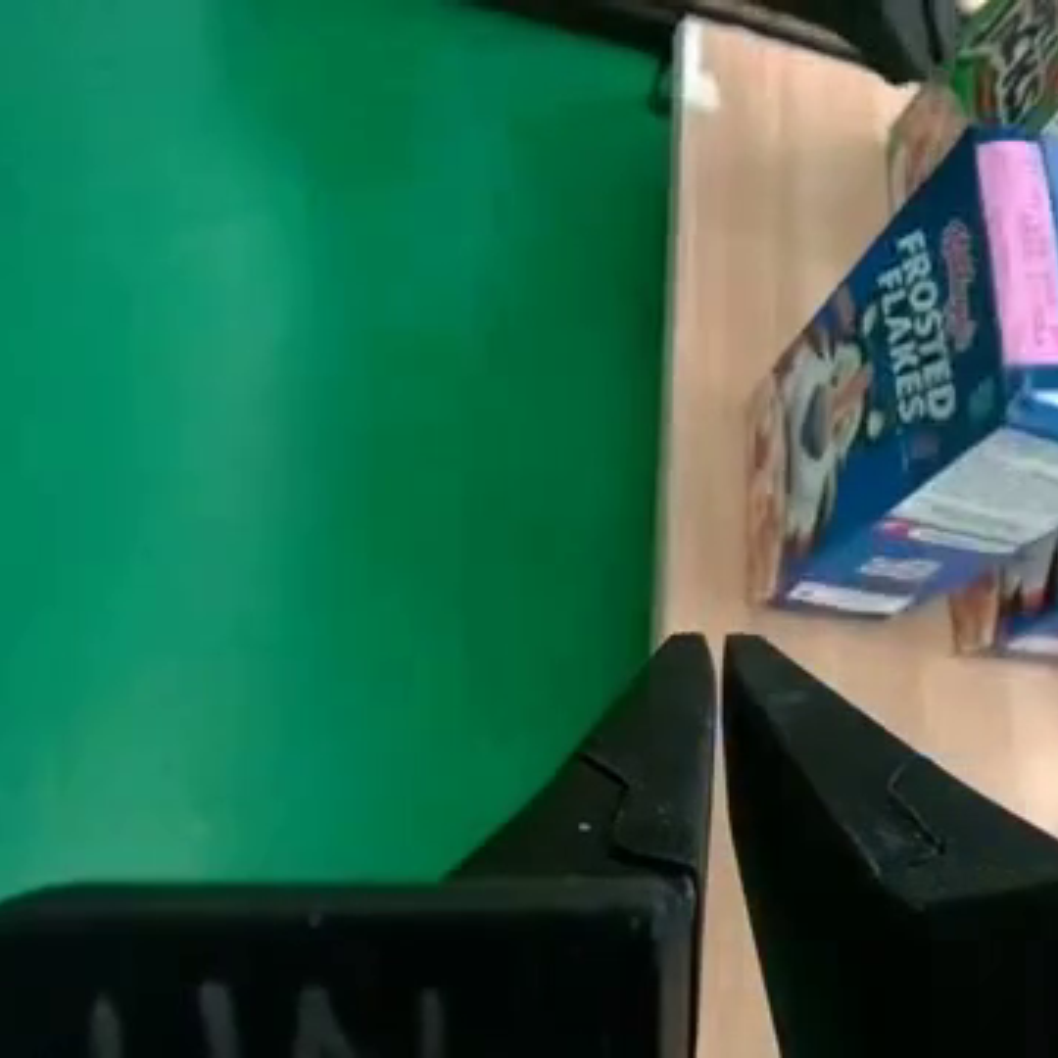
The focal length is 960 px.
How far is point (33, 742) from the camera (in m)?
0.249
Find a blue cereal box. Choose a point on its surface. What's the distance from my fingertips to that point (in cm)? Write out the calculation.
Where the fingertips would meet: at (734, 689), depth ≈ 10.9 cm
Blue cereal box: at (959, 421), depth ≈ 18.7 cm
Forward = object depth − fingertip depth = 18.7 − 10.9 = 7.8 cm
Right of the fingertips ≈ 5.2 cm
Down from the fingertips ≈ -3.9 cm
Straight-line distance = √(forward² + right² + down²) = √(7.8² + 5.2² + (-3.9)²) = 10.2 cm
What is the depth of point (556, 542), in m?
0.314
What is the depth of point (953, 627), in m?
0.292
